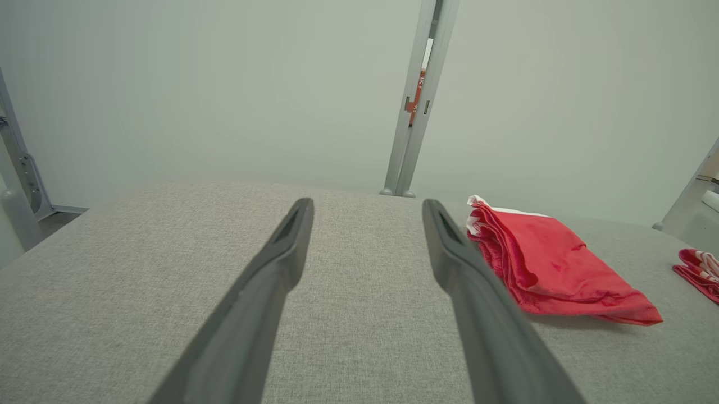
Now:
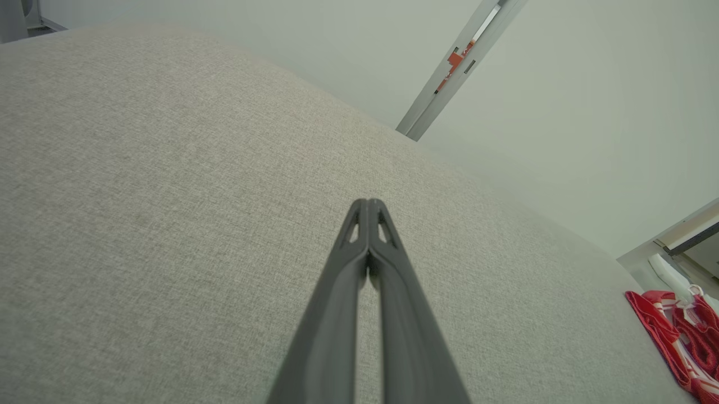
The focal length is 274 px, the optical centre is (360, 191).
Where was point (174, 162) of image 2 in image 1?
[161, 333]
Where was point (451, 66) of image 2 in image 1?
[410, 113]
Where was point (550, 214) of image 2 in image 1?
[572, 202]
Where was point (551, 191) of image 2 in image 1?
[561, 180]
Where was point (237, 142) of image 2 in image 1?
[218, 284]
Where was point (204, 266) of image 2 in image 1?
out of view
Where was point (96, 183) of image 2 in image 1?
[95, 384]
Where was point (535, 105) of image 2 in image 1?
[503, 113]
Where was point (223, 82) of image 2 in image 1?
[199, 226]
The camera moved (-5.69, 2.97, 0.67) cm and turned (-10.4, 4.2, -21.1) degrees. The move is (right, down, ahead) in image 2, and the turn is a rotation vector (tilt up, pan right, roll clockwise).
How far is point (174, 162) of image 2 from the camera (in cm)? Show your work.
Match in image 1: (161, 333)
Lens distortion: too large to triangulate
Depth by eye ≈ 19.7 cm
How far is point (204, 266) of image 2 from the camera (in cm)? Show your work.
Match in image 1: out of view, so can't triangulate
Depth by eye ≈ 16.1 cm
